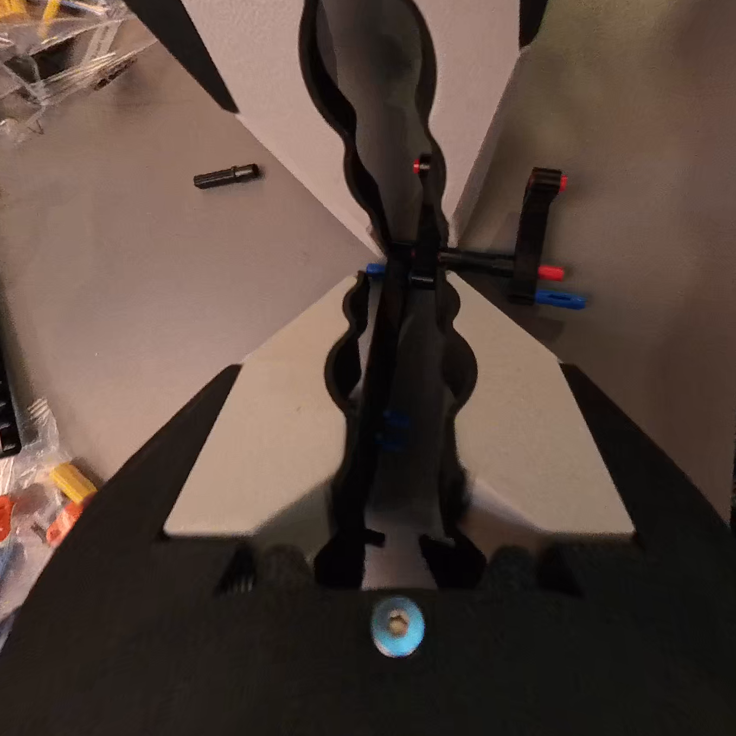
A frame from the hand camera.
Along the camera's viewing axis, point x=332, y=557 is 6.5 inches out.
The grey table at pixel x=162, y=309 has a depth from the camera of 6.6 inches.
Of point x=399, y=169 and point x=698, y=669, the lower depth value goes to point x=698, y=669.
The range from the camera to the short black pin at pixel x=225, y=176 is 6.0 inches.
By my estimate, point x=48, y=247 is 6.8 inches from the camera.
